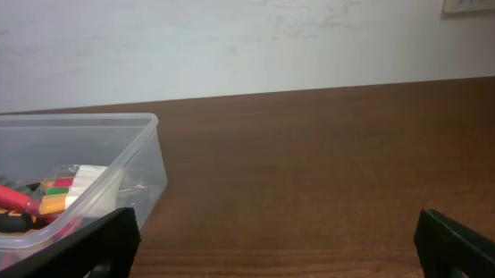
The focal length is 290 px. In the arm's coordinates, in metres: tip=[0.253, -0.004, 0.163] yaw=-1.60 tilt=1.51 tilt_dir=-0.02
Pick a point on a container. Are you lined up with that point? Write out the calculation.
Container: at (38, 142)
Going straight down, the gripper lands: below the image
Error right in the image: about -0.340 m
Error up in the image: about 0.266 m
Image right, in the arm's axes = (cos(yaw), sin(yaw)) = (cos(-1.60), sin(-1.60)) = (-0.029, -1.000)
Image up, in the arm's axes = (-sin(yaw), cos(yaw)) = (1.000, -0.029)
Move = error right * image right + error up * image up = -0.340 * (-0.029, -1.000) + 0.266 * (1.000, -0.029) = (0.276, 0.332) m
Goal = tip + move = (0.253, -0.004) + (0.276, 0.332) = (0.529, 0.328) m
Length of the move = sqrt(0.276^2 + 0.332^2) = 0.432 m
Lined up (within 0.02 m)? 0.432 >= 0.02, so no
